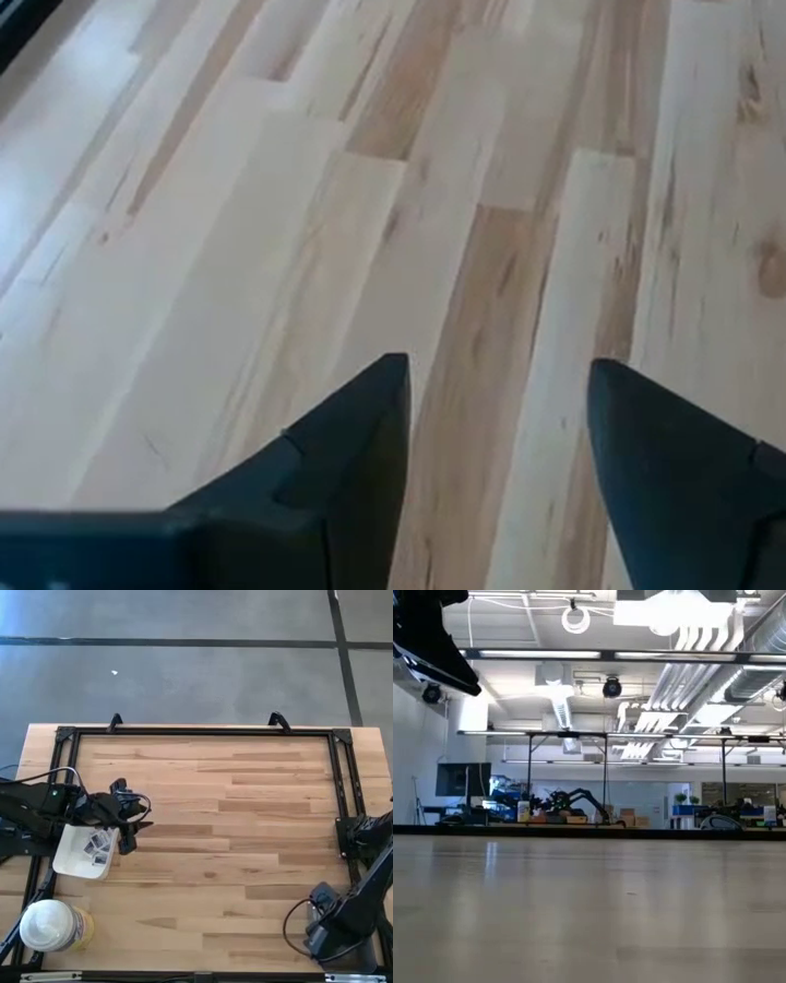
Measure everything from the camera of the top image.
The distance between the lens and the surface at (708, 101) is 0.36 meters.
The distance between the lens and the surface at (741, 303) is 0.29 meters.
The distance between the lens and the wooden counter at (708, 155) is 0.34 meters.
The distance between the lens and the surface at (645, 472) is 0.08 meters.
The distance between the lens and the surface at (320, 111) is 0.39 meters.
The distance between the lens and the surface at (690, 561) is 0.07 meters.
